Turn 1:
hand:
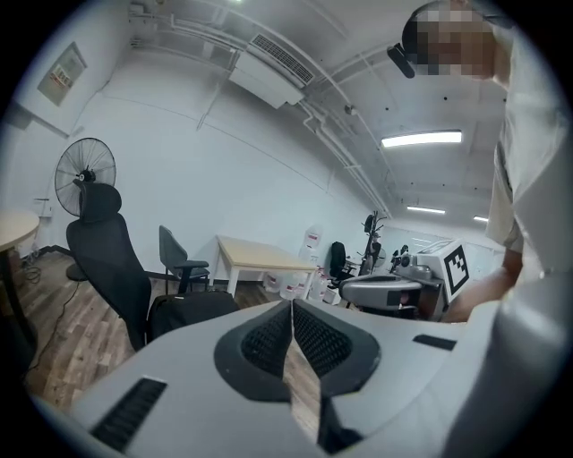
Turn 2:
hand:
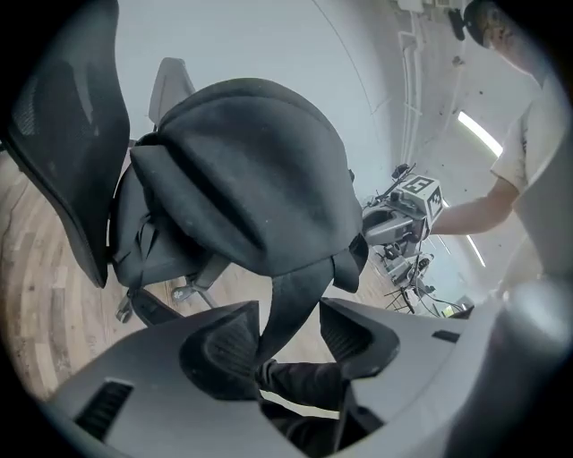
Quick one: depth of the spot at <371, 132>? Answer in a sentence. From the viewpoint of this photo, the spot at <371, 132> is 2.15 m away.
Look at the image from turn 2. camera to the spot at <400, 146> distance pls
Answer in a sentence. The spot at <400, 146> lies at roughly 3.12 m from the camera.
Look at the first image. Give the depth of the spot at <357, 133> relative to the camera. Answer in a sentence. From the lens, the spot at <357, 133> is about 2.35 m away.
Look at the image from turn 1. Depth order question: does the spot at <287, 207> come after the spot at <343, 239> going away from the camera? no
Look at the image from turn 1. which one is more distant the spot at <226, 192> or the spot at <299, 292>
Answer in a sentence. Of the spot at <226, 192> and the spot at <299, 292>, the one sitting further away is the spot at <299, 292>.
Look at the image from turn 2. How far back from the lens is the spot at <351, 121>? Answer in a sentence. Looking through the camera, the spot at <351, 121> is about 1.79 m away.
